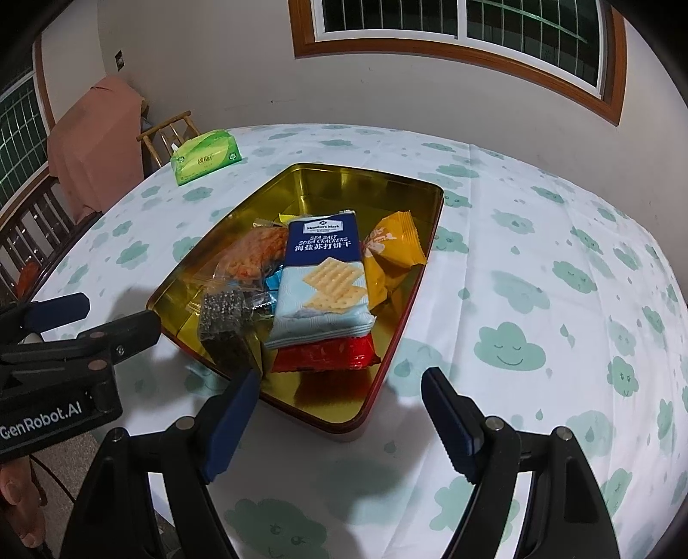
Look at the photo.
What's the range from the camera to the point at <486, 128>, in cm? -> Looks like 82.8 cm.
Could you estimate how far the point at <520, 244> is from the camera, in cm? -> 24.7 cm, roughly.
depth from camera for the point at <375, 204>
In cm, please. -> That's 28.0 cm.
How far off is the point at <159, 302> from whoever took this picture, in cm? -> I'd estimate 17.2 cm.
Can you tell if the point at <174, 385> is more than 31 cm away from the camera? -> No
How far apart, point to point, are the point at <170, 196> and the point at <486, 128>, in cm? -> Roughly 117.1 cm.
